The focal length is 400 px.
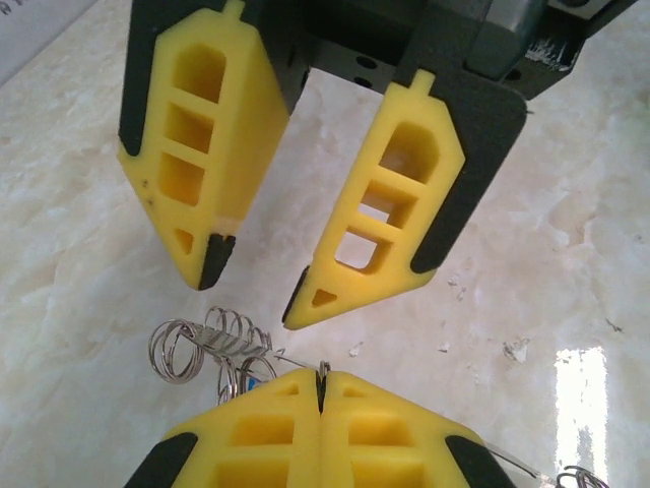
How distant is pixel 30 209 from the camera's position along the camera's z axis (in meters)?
0.361

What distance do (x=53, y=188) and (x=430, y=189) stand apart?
1.318ft

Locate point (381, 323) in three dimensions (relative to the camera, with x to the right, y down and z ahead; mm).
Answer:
(41, 49, 258)

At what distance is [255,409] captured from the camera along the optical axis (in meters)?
0.073

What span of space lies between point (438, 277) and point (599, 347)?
0.100 m

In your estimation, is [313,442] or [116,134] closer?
[313,442]

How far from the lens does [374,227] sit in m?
0.085

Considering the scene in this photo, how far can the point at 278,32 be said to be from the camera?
0.290ft

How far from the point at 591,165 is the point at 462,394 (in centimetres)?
20.8

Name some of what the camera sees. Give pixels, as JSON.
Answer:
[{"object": "keyring", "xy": [204, 347]}]

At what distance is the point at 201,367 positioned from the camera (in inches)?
10.14

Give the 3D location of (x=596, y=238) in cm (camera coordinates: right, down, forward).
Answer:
(19.0, -0.6, 26.9)

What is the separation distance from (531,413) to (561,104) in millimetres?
265

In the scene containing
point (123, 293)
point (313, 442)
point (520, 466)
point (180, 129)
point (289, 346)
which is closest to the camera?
point (313, 442)

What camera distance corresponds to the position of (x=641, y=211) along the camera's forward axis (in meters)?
0.275

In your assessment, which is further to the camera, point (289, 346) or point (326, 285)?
point (289, 346)

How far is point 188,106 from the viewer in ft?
0.270

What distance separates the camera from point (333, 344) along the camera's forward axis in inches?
10.06
